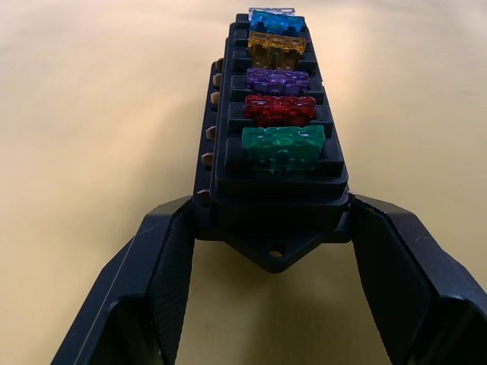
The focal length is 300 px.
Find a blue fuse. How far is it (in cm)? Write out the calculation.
Position in the image: (281, 24)
Endpoints: (251, 20), (301, 28)
Size in pixels = √((301 - 251)² + (28 - 20)²) = 51 px
Real size ≈ 2.2 cm
Depth = focal length × real size / size in pixels = 300 × 2.2 / 51 = 12.9 cm
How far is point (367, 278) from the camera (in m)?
0.081
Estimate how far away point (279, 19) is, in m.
0.126
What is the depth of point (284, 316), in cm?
9.4
